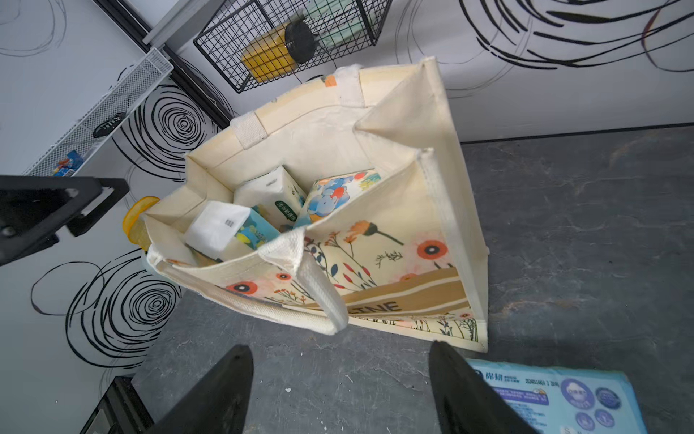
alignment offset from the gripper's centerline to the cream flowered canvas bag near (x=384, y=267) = Right 4 cm / down 4 cm.
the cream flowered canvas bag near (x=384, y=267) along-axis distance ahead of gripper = 11 cm.
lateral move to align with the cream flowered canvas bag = Right 4 cm.
